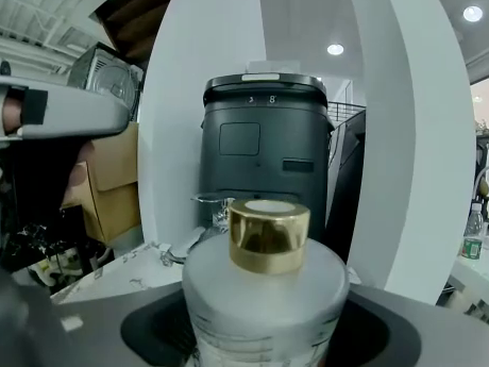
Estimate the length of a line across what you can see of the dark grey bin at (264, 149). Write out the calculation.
Physical size ≈ 50.4 cm
Edge pixels: (201, 149), (329, 158)
Size in the image = sqrt((329 - 201)^2 + (158 - 149)^2) = 128 px
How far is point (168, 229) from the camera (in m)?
0.656
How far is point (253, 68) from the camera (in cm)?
136.8
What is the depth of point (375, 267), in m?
0.335
